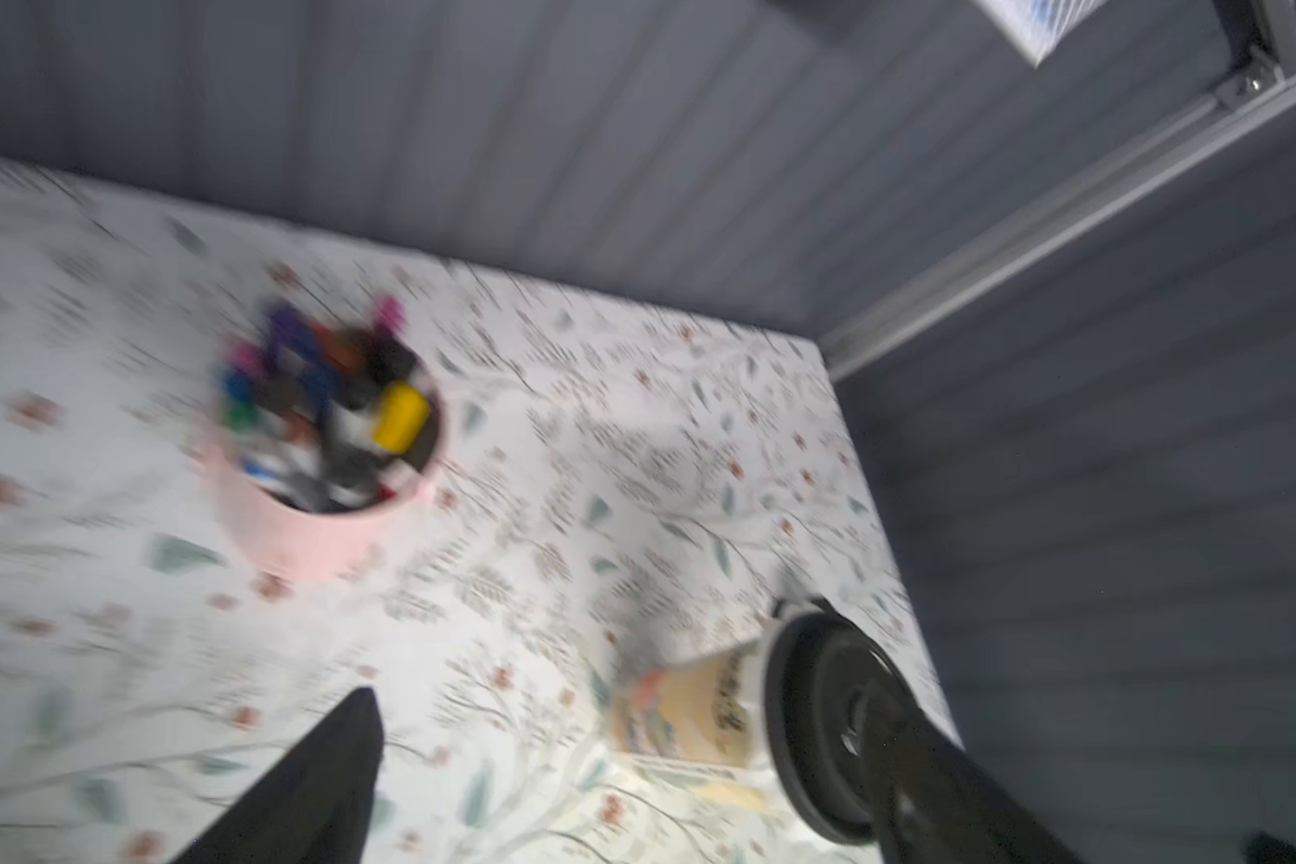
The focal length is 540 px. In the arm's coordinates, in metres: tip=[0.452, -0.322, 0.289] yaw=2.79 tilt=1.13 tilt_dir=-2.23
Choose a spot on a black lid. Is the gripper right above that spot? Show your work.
Black lid: at (835, 675)
Where the gripper would land: (340, 752)
Offset right in the image ≈ 0.162 m
Offset up in the image ≈ 0.025 m
Image right, in the arm's axes = (cos(yaw), sin(yaw)) = (cos(2.79), sin(2.79)) = (-0.939, 0.344)
Image up, in the arm's axes = (-sin(yaw), cos(yaw)) = (-0.344, -0.939)
Move = offset right × image right + offset up × image up = 0.162 × (-0.939, 0.344) + 0.025 × (-0.344, -0.939) = (-0.161, 0.032) m
Goal = tip + move = (0.452, -0.322) + (-0.161, 0.032) = (0.291, -0.290) m
Length of the move = √((-0.161)² + 0.032²) = 0.164 m
Lined up (within 0.02 m)? 0.164 ≥ 0.02, so no
